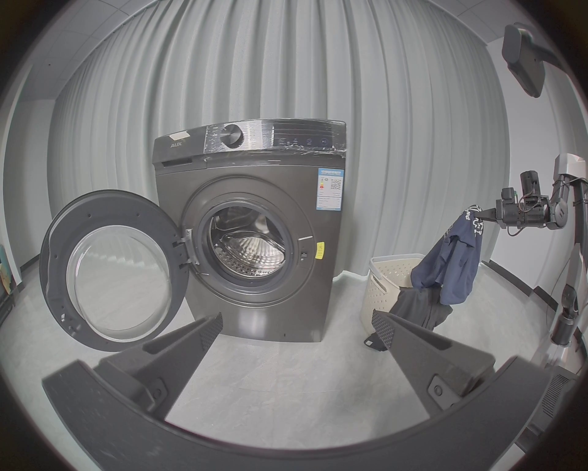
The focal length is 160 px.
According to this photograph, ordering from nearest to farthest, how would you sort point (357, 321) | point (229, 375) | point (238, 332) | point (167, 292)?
1. point (167, 292)
2. point (229, 375)
3. point (238, 332)
4. point (357, 321)

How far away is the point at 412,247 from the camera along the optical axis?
1.036 metres

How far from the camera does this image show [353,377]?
0.477 m

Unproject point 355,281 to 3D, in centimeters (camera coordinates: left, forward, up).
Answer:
(-46.0, 110.4, -34.2)

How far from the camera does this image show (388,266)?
28.68 inches

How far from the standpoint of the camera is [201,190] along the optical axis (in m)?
0.426

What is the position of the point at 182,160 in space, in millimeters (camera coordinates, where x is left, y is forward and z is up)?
(327, 386, 219)

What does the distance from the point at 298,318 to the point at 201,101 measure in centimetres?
131.5

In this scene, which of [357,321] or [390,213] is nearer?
[357,321]

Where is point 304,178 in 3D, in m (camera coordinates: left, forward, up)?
(-0.029, 0.400, 0.145)

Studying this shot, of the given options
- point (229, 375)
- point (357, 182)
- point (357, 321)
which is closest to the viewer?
point (229, 375)

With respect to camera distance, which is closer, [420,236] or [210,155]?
[210,155]

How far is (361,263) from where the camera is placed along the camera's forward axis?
110.9 centimetres

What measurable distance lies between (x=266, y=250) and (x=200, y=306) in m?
0.409

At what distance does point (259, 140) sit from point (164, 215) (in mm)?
342

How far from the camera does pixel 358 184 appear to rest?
0.979m

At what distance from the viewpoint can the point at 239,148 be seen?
36.8cm

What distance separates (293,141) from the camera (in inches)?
14.25

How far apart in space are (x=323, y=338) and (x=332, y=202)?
633 mm

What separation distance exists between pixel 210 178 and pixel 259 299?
1.417 feet

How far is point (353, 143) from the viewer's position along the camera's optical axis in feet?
2.719

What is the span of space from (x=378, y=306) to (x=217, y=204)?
72.2cm

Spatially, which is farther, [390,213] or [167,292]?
[390,213]
